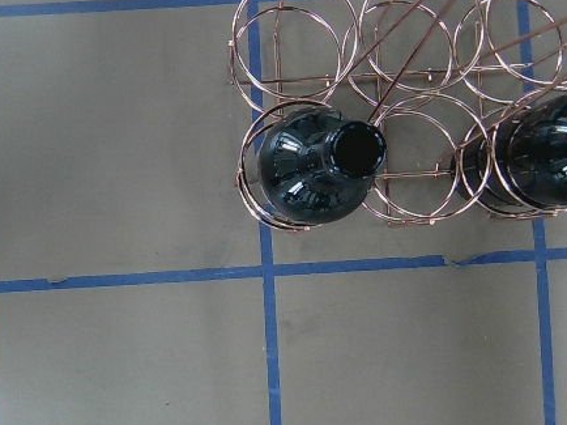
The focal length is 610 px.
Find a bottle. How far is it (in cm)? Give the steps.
Location: (315, 183)
Opposite edges: (294, 219), (338, 113)
Span in pixels = √((338 − 294)² + (219 − 113)²) = 115 px
Real span ≈ 6.8 cm
Distance = focal length × real span / span in pixels = 610 × 6.8 / 115 = 36.1 cm
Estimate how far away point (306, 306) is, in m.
0.528
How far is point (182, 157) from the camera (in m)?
0.529
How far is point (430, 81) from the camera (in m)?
0.531
